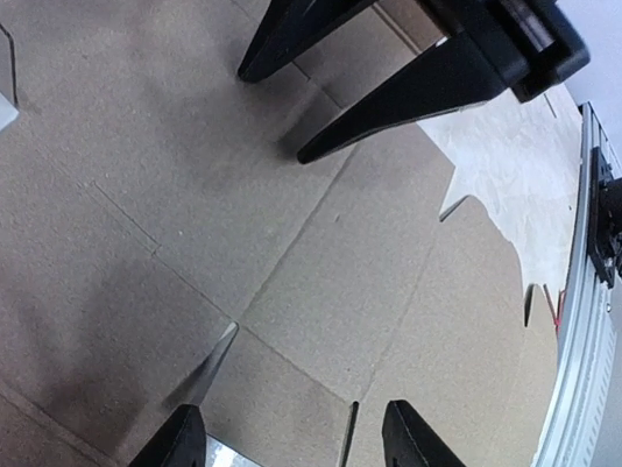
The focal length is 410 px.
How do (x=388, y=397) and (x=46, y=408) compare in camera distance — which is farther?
(x=388, y=397)

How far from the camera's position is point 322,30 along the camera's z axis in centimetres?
14.7

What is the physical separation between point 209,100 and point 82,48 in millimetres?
54

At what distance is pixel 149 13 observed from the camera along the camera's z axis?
0.142 m

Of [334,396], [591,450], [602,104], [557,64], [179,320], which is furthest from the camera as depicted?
[602,104]

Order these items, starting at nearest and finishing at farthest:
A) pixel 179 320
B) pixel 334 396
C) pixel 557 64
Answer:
pixel 557 64
pixel 179 320
pixel 334 396

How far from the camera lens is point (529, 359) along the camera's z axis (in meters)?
0.233

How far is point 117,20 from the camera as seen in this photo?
0.134 metres

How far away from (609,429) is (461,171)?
1.125 ft

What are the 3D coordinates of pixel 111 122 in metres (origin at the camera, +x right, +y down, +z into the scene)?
(-0.068, -0.037, 0.125)

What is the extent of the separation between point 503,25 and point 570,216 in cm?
31.4

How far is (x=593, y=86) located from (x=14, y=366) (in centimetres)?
70.8

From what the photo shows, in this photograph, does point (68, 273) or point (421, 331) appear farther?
point (421, 331)

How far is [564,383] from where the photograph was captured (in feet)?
0.885

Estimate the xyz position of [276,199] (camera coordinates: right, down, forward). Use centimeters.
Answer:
(-1.3, -1.3, 15.7)

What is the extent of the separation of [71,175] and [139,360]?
62mm

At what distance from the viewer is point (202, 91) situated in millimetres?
148

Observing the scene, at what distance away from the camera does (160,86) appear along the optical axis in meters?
0.139

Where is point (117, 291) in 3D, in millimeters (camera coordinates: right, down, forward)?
(-58, 18, 114)

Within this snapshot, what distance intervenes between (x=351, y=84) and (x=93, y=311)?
15.7 centimetres

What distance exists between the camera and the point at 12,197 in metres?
0.101

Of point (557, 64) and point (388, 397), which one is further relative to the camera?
point (388, 397)

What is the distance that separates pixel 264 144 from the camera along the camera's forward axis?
0.159 meters
